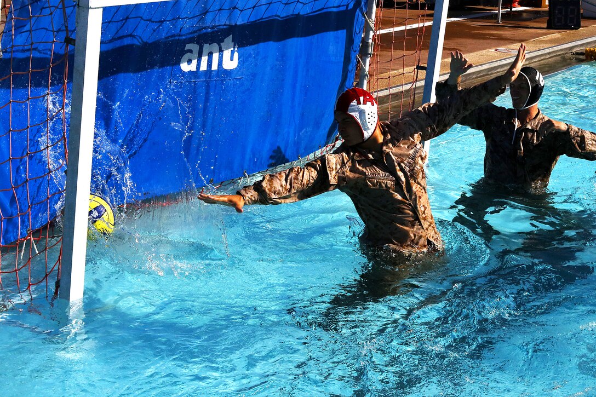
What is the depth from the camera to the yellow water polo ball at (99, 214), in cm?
591.0
